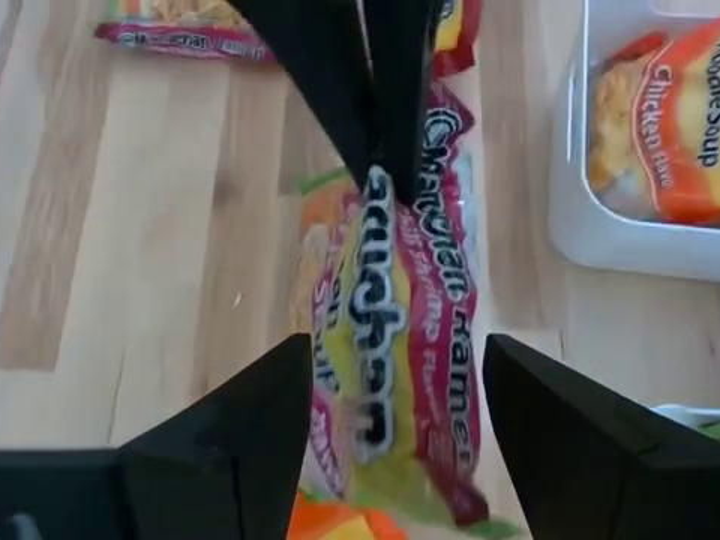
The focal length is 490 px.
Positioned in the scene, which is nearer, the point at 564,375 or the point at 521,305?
the point at 564,375

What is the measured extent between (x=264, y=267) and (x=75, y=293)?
0.124 m

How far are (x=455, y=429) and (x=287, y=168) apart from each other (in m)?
0.252

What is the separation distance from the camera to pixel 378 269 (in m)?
0.110

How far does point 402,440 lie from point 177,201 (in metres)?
0.270

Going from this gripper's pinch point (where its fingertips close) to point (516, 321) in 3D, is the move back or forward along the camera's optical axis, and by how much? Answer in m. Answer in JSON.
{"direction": "forward", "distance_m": 0.170}

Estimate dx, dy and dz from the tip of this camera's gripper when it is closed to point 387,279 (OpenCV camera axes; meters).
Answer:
(-0.003, -0.017, 0.000)

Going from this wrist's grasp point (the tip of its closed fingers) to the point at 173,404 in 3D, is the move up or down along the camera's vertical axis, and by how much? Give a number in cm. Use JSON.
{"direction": "down", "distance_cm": 5.9}

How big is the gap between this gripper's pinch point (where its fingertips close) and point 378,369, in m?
0.010

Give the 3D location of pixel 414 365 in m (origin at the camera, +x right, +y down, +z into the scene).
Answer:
(0.012, 0.020, 0.103)

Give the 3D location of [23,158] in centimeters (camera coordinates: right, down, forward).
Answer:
(-24.0, -8.0, 34.0)

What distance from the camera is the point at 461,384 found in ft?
0.341

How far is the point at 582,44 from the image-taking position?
0.248 metres

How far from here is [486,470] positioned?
258mm

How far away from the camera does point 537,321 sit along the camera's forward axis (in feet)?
0.913

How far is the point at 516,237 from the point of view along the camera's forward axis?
0.294 m

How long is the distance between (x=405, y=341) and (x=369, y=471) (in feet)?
0.092

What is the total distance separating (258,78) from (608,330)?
11.06 inches

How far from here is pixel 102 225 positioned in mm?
319

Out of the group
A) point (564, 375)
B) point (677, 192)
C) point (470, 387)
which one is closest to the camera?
point (564, 375)

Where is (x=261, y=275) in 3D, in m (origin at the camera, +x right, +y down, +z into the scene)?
(-0.061, 0.003, 0.300)

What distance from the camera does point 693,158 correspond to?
8.86 inches

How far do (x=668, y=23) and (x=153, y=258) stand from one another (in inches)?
13.04

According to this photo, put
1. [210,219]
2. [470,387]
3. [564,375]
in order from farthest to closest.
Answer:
[210,219] → [470,387] → [564,375]

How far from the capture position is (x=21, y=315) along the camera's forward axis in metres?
0.305

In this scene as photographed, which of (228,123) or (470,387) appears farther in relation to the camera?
(228,123)

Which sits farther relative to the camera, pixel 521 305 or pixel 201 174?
pixel 201 174
